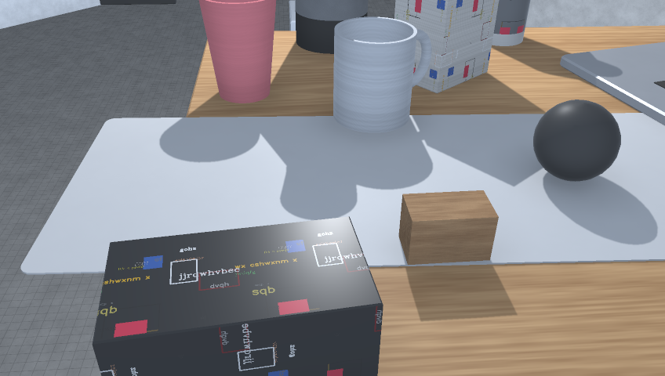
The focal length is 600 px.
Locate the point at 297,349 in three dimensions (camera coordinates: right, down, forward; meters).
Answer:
(-0.016, 0.074, 0.275)

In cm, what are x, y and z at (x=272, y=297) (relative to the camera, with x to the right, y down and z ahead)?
(-2.7, 5.0, 27.2)

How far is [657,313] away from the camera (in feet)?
1.19

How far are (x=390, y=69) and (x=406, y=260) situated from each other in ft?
0.63

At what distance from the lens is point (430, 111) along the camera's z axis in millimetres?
591

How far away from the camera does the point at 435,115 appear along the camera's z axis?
581 millimetres

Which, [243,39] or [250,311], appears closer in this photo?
[250,311]

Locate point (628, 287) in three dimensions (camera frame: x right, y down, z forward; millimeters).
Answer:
(188, 63, 382)

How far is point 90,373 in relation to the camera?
1330 millimetres

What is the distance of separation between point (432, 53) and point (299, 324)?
1.357 ft

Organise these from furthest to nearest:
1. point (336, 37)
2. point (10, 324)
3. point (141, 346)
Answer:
point (10, 324) > point (336, 37) > point (141, 346)

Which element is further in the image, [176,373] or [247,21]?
[247,21]

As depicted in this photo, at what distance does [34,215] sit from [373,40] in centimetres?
158.0

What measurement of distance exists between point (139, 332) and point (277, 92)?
1.324 ft

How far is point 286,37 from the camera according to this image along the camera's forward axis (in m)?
0.76

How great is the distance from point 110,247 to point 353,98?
0.29 metres

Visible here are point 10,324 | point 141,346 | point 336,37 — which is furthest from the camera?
point 10,324

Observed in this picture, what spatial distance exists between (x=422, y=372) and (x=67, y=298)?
1.41 metres

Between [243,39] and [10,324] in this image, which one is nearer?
[243,39]

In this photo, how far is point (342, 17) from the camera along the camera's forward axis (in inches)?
27.44

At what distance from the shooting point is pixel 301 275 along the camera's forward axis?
0.935ft

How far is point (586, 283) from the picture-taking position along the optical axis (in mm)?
384

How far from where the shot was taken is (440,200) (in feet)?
1.30
